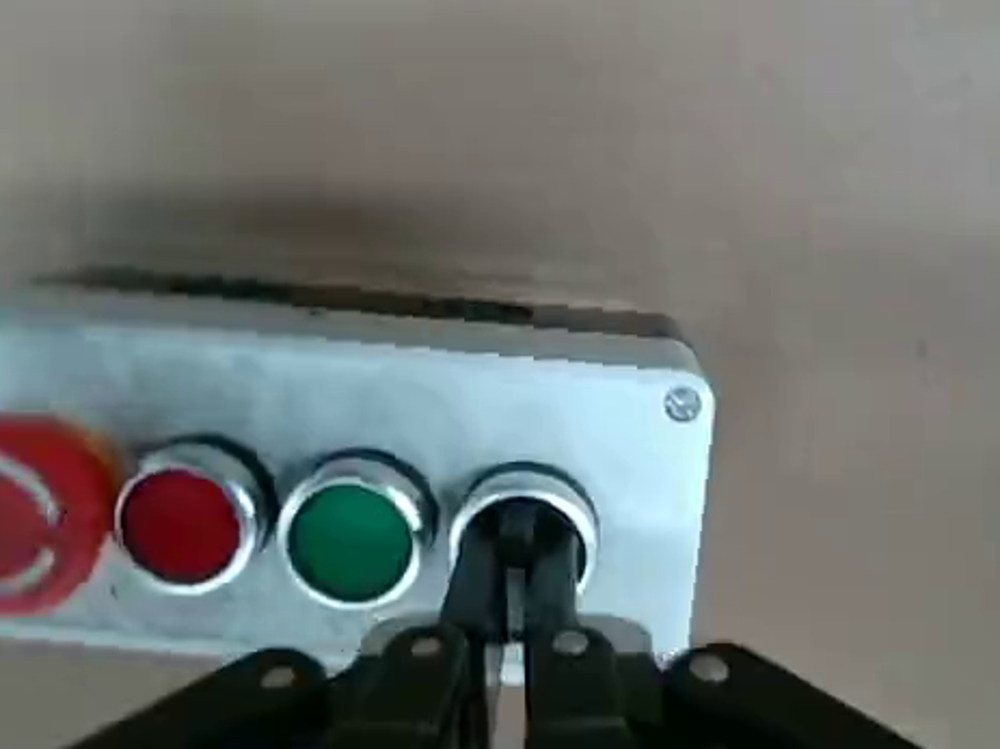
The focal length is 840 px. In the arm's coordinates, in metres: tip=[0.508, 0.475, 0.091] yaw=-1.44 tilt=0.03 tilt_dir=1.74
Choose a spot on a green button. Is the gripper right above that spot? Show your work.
Green button: pixel (348, 542)
Spot straight below the gripper: (550, 436)
Error right in the picture ≈ -0.034 m
Error up in the picture ≈ 0.004 m
Picture right, in the arm's axes = (cos(yaw), sin(yaw)) = (cos(-1.44), sin(-1.44)) = (0.130, -0.991)
Picture up, in the arm's axes = (-sin(yaw), cos(yaw)) = (0.991, 0.130)
Move = error right × picture right + error up × picture up = -0.034 × (0.130, -0.991) + 0.004 × (0.991, 0.130) = (0.000, 0.034) m
Goal = tip + move = (0.508, 0.475) + (0.000, 0.034) = (0.508, 0.509) m
Distance to move = √(0.000² + 0.034²) = 0.034 m
Lined up (within 0.02 m)? 0.034 ≥ 0.02, so no
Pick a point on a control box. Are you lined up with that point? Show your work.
Control box: pixel (171, 465)
Spot straight below the gripper: (550, 436)
Error right in the picture ≈ -0.066 m
Error up in the picture ≈ 0.020 m, after correcting for the viewing angle (in raw pixels, the point is below the landing spot)
Picture right, in the arm's axes = (cos(yaw), sin(yaw)) = (cos(-1.44), sin(-1.44)) = (0.130, -0.991)
Picture up, in the arm's axes = (-sin(yaw), cos(yaw)) = (0.991, 0.130)
Move = error right × picture right + error up × picture up = -0.066 × (0.130, -0.991) + 0.020 × (0.991, 0.130) = (0.011, 0.068) m
Goal = tip + move = (0.508, 0.475) + (0.011, 0.068) = (0.519, 0.543) m
Distance to move = √(0.011² + 0.068²) = 0.069 m
Lined up (within 0.02 m)? 0.069 ≥ 0.02, so no
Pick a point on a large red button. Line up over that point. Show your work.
Large red button: pixel (3, 504)
Spot straight below the gripper: (550, 436)
Error right in the picture ≈ -0.095 m
Error up in the picture ≈ 0.015 m, after correcting for the viewing angle (in raw pixels, the point is below the landing spot)
Picture right, in the arm's axes = (cos(yaw), sin(yaw)) = (cos(-1.44), sin(-1.44)) = (0.130, -0.991)
Picture up, in the arm's axes = (-sin(yaw), cos(yaw)) = (0.991, 0.130)
Move = error right × picture right + error up × picture up = -0.095 × (0.130, -0.991) + 0.015 × (0.991, 0.130) = (0.003, 0.096) m
Goal = tip + move = (0.508, 0.475) + (0.003, 0.096) = (0.511, 0.571) m
Distance to move = √(0.003² + 0.096²) = 0.096 m
Lined up to begin with (within 0.02 m)? 0.096 ≥ 0.02, so no
